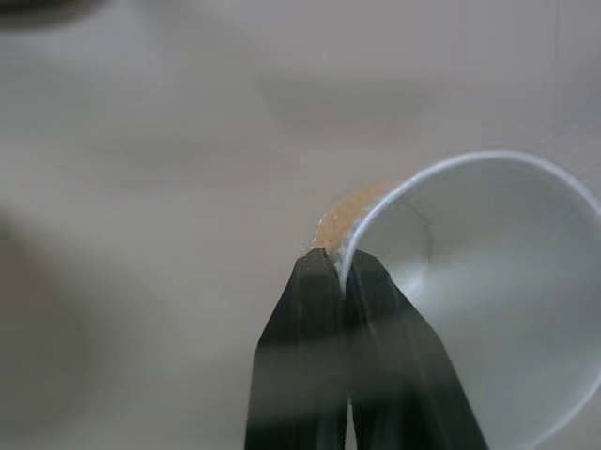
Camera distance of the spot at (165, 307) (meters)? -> roughly 0.17 meters
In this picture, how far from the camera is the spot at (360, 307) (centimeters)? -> roughly 7 centimeters
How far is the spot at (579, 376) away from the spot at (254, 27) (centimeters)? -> roughly 17 centimeters
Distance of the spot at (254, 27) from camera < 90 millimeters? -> no
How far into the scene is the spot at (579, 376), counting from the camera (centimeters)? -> roughly 8 centimeters
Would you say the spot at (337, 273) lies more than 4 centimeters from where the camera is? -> yes
